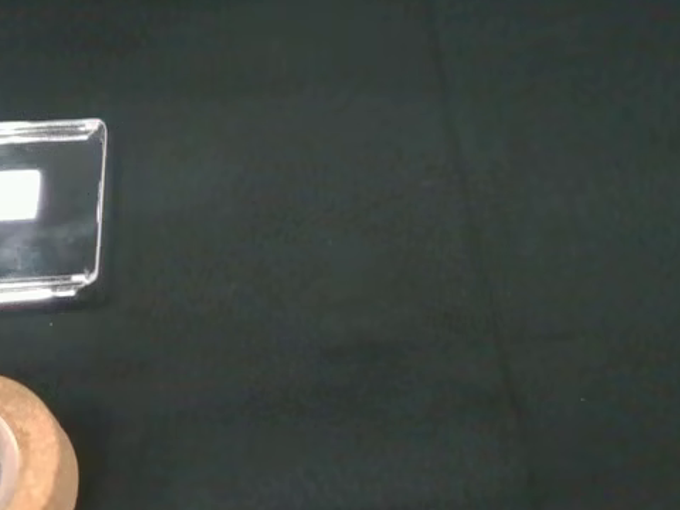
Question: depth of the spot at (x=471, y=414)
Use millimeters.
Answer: 371 mm

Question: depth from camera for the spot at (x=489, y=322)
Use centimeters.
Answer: 39.5 cm

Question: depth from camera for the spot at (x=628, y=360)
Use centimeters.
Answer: 38.7 cm

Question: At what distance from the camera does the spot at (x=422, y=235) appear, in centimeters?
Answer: 41.9 cm

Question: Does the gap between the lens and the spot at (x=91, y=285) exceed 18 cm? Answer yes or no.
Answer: yes

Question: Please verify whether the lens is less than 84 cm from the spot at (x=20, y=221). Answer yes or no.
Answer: yes

